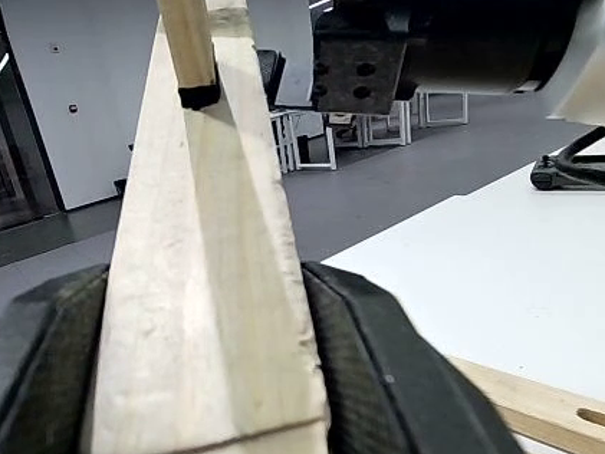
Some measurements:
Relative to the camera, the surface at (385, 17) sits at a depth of 17.5 cm.
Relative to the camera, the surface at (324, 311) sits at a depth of 8.3 cm.
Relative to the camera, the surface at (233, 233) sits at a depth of 9.3 cm.
